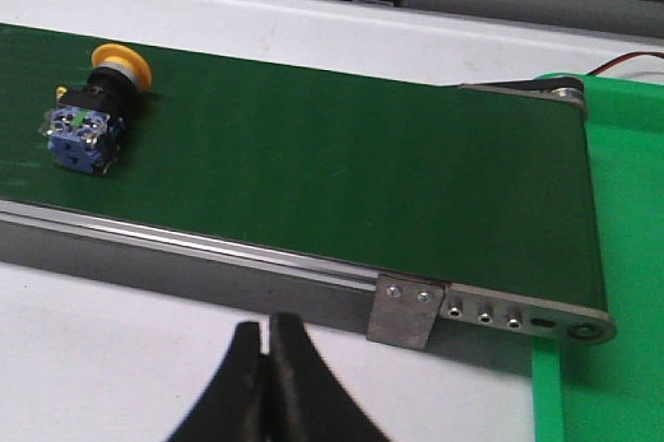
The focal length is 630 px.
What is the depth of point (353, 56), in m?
0.527
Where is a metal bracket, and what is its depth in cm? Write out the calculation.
Location: (411, 310)
Opposite edges: (373, 305), (435, 319)
Size in pixels = √((435 − 373)² + (319 − 305)²) = 64 px
Physical size ≈ 3.3 cm
Distance = focal length × physical size / size in pixels = 630 × 3.3 / 64 = 32.5 cm
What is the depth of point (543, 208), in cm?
33.9
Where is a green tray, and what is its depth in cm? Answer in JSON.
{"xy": [622, 287], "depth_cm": 38.6}
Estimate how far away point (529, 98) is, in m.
0.393
